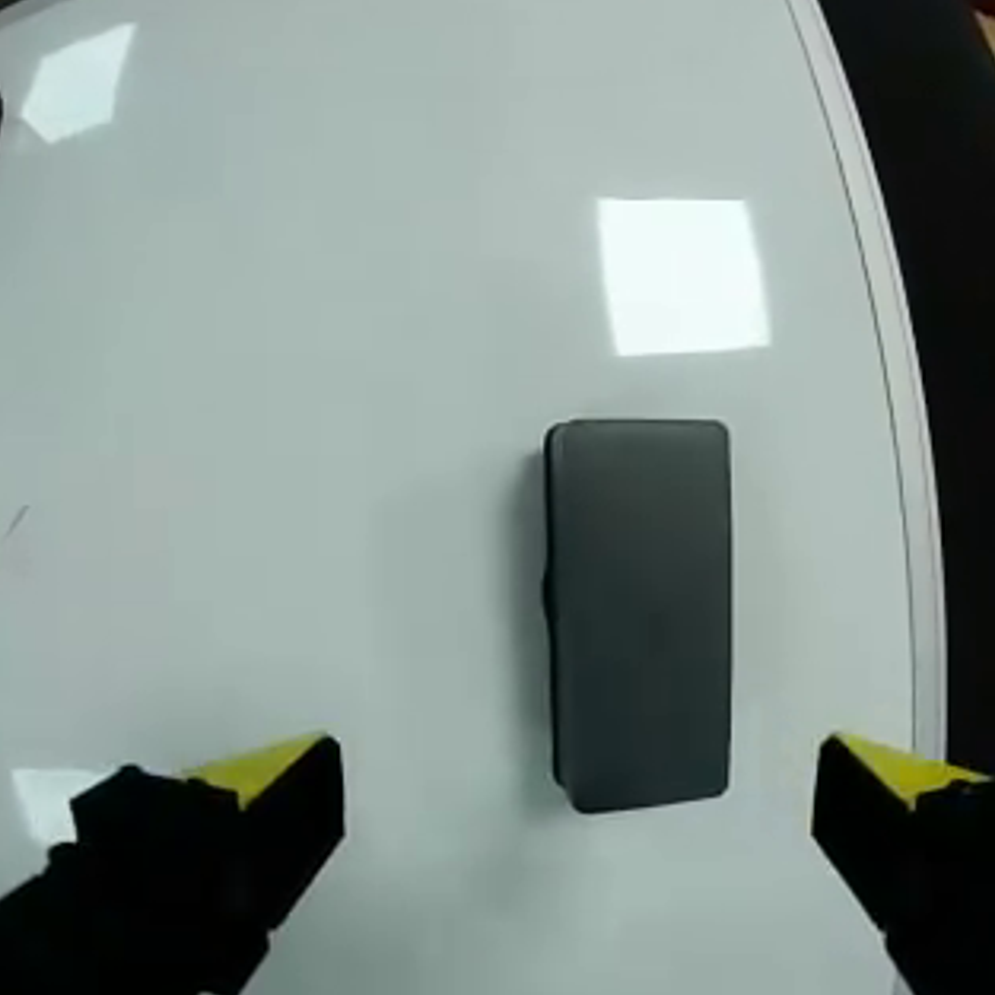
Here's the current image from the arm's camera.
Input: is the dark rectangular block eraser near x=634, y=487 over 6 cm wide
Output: No.
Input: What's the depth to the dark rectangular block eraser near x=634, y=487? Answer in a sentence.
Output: The camera sees the dark rectangular block eraser near x=634, y=487 at a depth of 17.7 cm.
